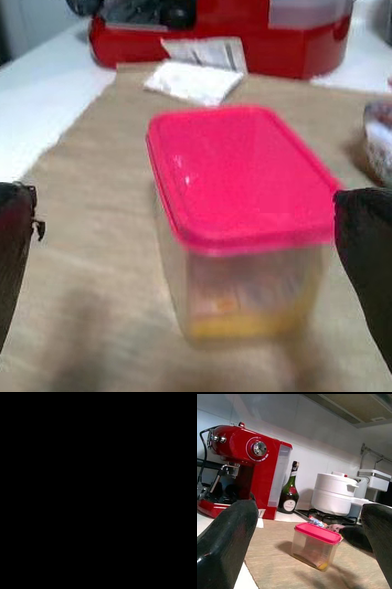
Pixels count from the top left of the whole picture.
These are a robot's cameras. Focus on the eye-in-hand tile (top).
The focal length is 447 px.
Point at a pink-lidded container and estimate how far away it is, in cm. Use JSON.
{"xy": [236, 209], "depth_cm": 14.9}
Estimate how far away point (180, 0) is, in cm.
43.7
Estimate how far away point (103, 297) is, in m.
0.201
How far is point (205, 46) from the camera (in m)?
0.402
